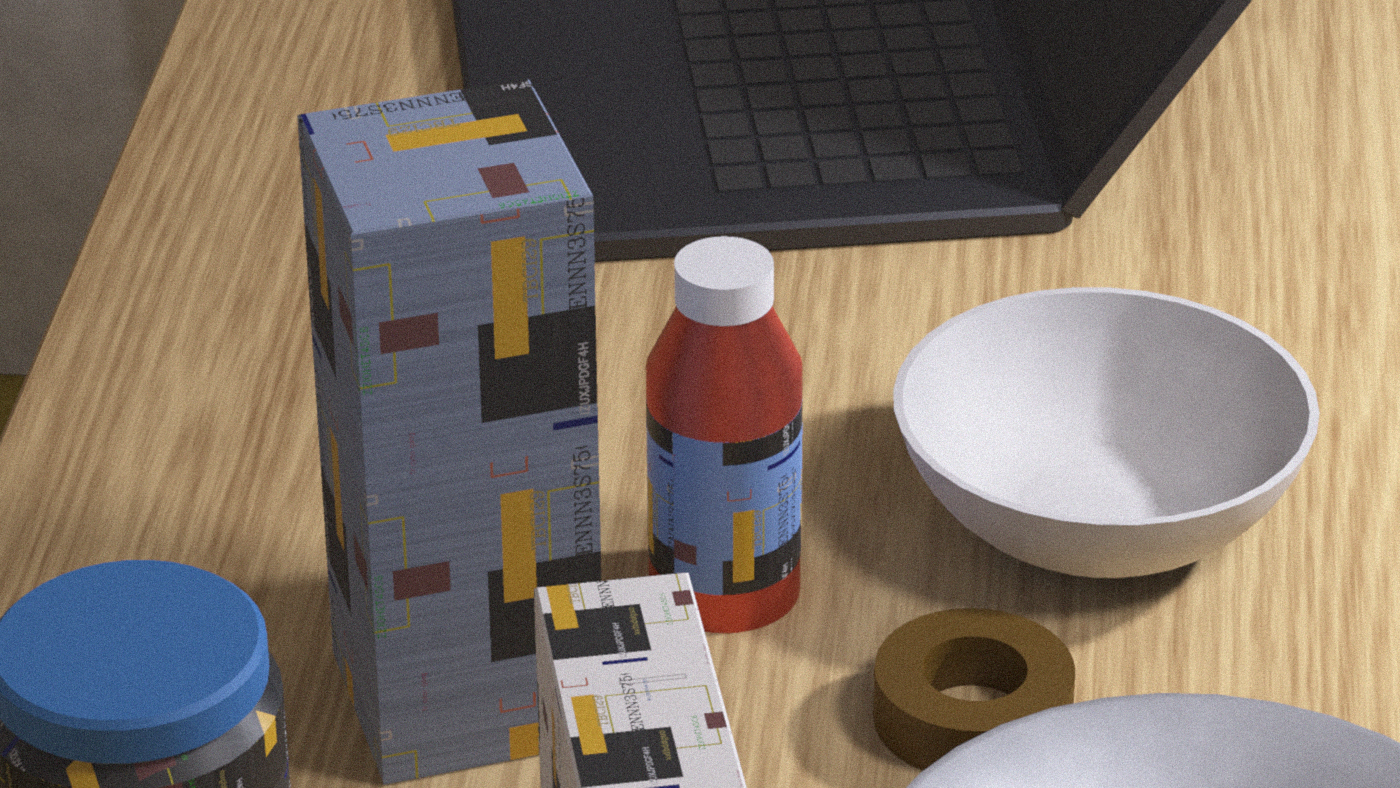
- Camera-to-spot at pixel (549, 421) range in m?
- about 1.2 m
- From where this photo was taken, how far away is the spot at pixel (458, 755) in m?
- about 1.3 m
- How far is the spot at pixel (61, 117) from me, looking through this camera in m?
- about 3.0 m
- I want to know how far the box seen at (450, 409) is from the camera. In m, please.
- about 1.2 m
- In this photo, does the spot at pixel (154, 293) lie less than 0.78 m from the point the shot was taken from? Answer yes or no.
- no
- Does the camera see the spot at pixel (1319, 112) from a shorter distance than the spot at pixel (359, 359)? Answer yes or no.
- no
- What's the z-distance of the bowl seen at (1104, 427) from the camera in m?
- about 1.4 m
